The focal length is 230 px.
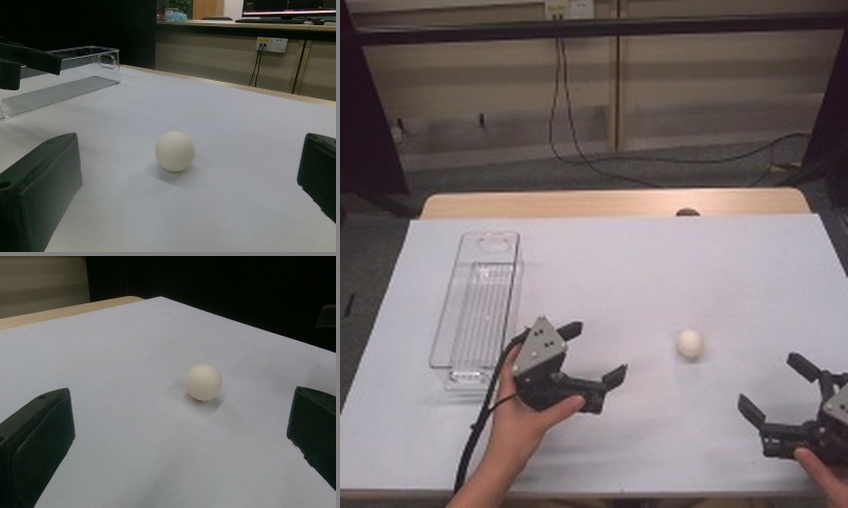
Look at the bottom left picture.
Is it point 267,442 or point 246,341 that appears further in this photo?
point 246,341

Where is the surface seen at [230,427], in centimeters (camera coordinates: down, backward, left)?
(4.6, -23.0, -6.2)

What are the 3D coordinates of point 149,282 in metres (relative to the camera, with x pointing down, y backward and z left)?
(-0.453, -1.035, 0.085)

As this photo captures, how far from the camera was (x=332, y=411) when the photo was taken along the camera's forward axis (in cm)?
6.7

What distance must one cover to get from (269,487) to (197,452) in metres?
0.06

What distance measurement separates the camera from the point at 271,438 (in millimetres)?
226

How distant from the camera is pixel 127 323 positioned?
41.2cm

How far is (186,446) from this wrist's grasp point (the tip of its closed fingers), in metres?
0.10

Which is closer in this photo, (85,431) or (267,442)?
(85,431)

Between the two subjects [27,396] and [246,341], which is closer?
[27,396]

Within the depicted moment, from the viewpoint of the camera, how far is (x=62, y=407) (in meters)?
0.08

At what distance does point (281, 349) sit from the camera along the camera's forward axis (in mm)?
411

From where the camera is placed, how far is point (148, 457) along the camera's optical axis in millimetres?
187

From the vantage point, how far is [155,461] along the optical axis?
0.605 feet

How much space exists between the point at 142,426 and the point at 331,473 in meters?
0.16

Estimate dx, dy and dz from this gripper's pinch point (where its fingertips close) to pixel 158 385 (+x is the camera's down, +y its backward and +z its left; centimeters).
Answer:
(-0.3, -15.6, 1.6)

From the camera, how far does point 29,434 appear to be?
60 millimetres

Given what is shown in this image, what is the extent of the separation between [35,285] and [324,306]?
5.134 feet

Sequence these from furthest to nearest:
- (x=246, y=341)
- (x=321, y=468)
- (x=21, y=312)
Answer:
(x=21, y=312), (x=246, y=341), (x=321, y=468)

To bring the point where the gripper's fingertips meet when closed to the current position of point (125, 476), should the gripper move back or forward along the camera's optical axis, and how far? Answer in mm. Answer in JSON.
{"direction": "forward", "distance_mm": 55}

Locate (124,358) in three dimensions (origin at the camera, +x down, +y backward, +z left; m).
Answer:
(-0.032, -0.310, 0.060)

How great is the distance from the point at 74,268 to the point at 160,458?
167.9cm

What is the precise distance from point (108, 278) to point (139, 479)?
1207 millimetres

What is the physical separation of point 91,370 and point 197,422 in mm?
144

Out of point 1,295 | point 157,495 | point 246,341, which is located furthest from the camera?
point 1,295

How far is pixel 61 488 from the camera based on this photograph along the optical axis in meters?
0.15

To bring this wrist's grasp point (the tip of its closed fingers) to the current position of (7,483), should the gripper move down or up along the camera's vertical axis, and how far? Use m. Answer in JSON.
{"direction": "down", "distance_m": 0.018}
